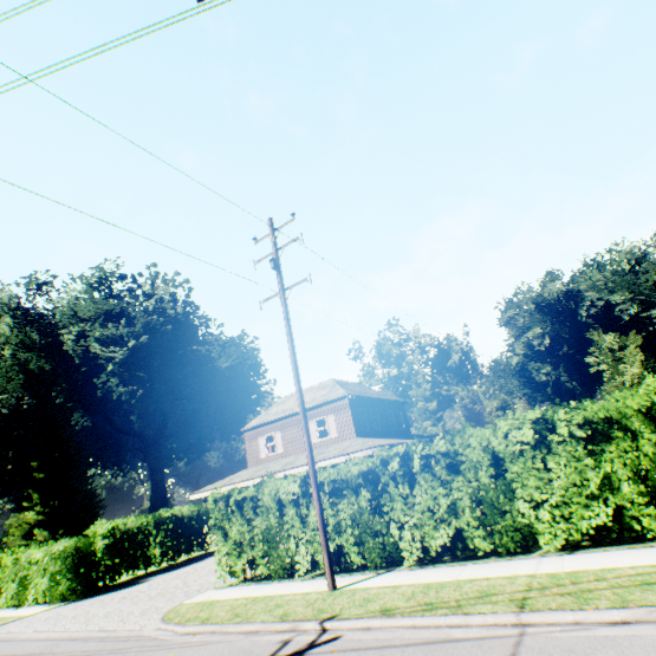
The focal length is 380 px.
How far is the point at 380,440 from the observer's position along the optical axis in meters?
24.7

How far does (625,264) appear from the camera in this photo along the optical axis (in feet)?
177

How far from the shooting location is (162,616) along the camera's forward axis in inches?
453

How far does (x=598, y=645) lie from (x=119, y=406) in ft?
202

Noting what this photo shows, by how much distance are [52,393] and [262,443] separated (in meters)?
34.4

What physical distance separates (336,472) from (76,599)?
16.9 meters

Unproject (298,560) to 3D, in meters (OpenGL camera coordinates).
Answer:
(-0.95, -7.73, -12.64)

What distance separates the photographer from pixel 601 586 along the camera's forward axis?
628cm

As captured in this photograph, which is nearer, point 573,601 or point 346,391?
point 573,601

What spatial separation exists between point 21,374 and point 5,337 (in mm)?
4906

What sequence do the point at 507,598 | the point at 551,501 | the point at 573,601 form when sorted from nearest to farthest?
the point at 573,601 < the point at 507,598 < the point at 551,501

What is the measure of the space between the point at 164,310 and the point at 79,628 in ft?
144

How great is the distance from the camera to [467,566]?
9164 mm

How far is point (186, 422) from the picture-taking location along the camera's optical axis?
51.6m

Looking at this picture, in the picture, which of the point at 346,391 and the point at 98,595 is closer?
the point at 98,595

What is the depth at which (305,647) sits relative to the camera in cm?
715

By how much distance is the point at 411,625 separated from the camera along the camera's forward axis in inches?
270

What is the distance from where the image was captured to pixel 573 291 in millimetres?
51252

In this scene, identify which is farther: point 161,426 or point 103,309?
point 161,426

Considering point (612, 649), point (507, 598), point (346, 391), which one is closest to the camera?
point (612, 649)

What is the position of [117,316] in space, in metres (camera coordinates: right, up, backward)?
(-26.73, 1.41, -49.63)

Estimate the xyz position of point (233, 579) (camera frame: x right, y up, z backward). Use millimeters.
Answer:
(-3633, -9813, -14972)

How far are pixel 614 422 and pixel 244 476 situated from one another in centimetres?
2446
